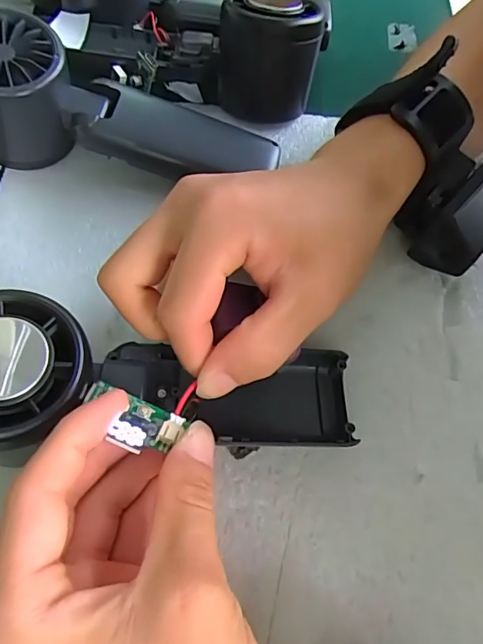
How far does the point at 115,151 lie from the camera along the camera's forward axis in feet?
0.778

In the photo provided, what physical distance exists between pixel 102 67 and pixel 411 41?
0.220 metres

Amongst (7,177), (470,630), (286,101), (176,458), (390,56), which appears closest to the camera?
(176,458)

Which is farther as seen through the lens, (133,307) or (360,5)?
(360,5)

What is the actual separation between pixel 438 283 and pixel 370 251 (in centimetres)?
7.7

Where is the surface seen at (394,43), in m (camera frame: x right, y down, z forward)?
(0.107, -0.196, 0.334)

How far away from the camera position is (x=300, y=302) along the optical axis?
0.556 feet

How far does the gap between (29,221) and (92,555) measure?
0.168 meters

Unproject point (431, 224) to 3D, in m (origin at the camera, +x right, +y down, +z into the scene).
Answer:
(0.090, -0.046, 0.225)

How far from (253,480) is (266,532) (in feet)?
0.068

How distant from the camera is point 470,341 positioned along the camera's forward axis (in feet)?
0.769

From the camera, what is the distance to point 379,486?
0.680 feet

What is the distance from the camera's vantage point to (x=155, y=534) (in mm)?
139

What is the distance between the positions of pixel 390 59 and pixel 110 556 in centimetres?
34.1

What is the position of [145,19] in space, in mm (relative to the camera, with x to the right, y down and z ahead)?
(-57, -179, 278)

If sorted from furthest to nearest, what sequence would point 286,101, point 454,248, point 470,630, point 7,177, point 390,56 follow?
1. point 390,56
2. point 286,101
3. point 7,177
4. point 454,248
5. point 470,630

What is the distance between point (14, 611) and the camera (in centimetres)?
11.5

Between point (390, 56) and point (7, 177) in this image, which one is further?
point (390, 56)

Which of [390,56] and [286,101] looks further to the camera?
[390,56]

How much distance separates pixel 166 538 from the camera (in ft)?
0.452

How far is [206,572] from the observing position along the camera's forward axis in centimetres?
13.2

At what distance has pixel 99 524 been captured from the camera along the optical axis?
0.547ft

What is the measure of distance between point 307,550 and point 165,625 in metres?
0.090
